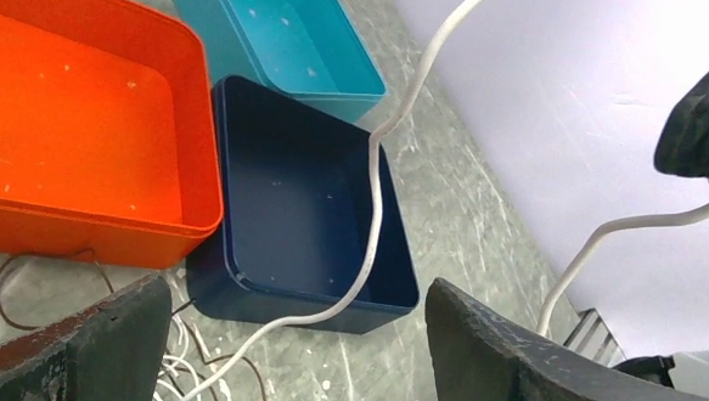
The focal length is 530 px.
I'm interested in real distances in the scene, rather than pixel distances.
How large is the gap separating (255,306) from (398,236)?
164mm

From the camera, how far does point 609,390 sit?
7.2 cm

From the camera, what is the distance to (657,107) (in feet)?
2.474

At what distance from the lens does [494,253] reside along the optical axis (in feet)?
2.305

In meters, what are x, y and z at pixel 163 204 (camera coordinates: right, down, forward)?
(-0.139, 0.003, 0.374)

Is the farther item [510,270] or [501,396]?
[510,270]

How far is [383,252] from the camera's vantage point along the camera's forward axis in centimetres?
48.1

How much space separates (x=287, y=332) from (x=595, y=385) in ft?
1.134

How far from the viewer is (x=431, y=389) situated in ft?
1.593

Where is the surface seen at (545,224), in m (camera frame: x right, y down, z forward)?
(0.303, 0.039, 0.857)

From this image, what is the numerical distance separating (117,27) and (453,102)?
1.888 feet

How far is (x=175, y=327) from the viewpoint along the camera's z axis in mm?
339

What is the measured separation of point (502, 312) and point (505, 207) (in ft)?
0.675

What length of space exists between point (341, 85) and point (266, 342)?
341mm

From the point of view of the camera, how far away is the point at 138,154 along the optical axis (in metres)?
0.381

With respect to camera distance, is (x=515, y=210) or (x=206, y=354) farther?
(x=515, y=210)

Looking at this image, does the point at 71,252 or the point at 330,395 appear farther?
the point at 330,395

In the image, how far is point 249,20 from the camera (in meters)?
0.569

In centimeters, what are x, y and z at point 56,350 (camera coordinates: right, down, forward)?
(-5.1, 2.6, 8.5)

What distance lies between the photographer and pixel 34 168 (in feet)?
1.051

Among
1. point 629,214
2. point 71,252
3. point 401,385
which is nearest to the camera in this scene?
point 71,252

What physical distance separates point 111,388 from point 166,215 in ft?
0.936

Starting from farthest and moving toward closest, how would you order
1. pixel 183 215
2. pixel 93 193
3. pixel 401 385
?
pixel 401 385
pixel 183 215
pixel 93 193
